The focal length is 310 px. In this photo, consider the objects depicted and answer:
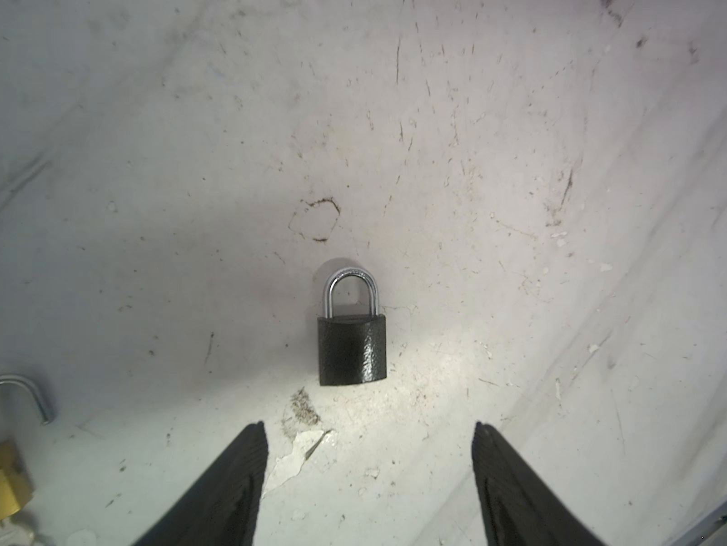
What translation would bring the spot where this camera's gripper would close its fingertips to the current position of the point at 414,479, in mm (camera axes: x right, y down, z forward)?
(25, 52, 68)

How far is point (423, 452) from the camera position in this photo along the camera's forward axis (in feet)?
0.534

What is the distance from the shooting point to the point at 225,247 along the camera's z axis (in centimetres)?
13.9

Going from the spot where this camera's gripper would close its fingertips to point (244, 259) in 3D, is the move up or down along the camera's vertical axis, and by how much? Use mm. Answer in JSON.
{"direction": "up", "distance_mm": 56}

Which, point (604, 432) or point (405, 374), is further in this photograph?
point (604, 432)

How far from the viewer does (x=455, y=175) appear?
160mm

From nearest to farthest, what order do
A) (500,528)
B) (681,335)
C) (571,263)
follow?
(500,528) → (571,263) → (681,335)

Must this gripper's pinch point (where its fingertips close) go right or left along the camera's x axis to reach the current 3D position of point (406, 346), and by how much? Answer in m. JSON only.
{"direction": "right", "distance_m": 0.020}

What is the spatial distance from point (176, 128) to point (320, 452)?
0.153 metres

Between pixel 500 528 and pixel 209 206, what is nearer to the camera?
pixel 500 528

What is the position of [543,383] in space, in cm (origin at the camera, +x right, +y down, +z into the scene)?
(10.6, 6.0, 17.7)

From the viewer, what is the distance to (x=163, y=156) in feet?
0.436

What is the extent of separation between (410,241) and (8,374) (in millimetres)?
174

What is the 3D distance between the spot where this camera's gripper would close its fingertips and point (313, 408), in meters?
0.062

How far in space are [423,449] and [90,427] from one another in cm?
15.1

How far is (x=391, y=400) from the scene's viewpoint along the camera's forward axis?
0.158 m

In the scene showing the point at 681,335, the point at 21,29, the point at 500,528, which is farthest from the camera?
the point at 681,335

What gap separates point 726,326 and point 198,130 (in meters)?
0.346

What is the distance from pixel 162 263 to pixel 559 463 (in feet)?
0.776

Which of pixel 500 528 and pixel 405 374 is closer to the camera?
pixel 500 528

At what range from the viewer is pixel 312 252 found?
0.483 feet

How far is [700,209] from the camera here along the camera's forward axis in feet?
0.648

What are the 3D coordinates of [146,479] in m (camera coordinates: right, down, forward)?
(-0.094, 0.083, 0.137)

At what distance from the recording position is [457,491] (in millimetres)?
168

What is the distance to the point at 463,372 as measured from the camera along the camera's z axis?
166 mm

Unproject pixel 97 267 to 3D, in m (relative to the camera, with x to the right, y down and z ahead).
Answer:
(-0.109, -0.002, 0.130)

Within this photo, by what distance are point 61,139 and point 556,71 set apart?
242 mm
